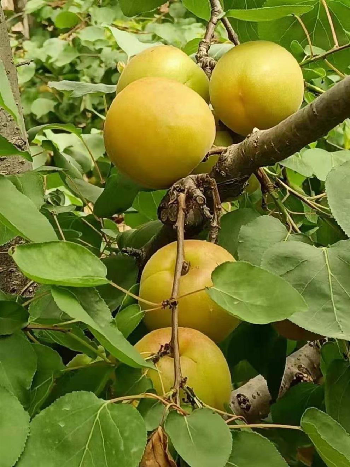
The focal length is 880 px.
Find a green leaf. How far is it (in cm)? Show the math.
Position in the image: (98, 322)
Endpoints: (53, 287), (151, 367)
Size in pixels = sqrt((151 - 53)^2 + (367 - 287)^2) = 127 px
Physical size: about 5.1 cm
Depth = focal length * physical size / size in pixels = 880 * 5.1 / 127 = 35.3 cm
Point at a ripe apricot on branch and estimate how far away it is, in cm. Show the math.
Position in the image: (157, 131)
Endpoints: (110, 159), (206, 103)
Size in pixels = sqrt((206 - 110)^2 + (159 - 103)^2) = 111 px
Physical size: about 5.5 cm
Depth = focal length * physical size / size in pixels = 880 * 5.5 / 111 = 43.6 cm
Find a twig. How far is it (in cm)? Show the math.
Position in the image: (175, 293)
Endpoints: (177, 404), (181, 192)
Size in pixels = sqrt((181 - 177)^2 + (404 - 192)^2) = 212 px
Physical size: about 9.4 cm
Depth = focal length * physical size / size in pixels = 880 * 9.4 / 212 = 39.0 cm
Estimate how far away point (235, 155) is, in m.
0.453
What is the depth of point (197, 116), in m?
0.443
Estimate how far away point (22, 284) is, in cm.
56.5
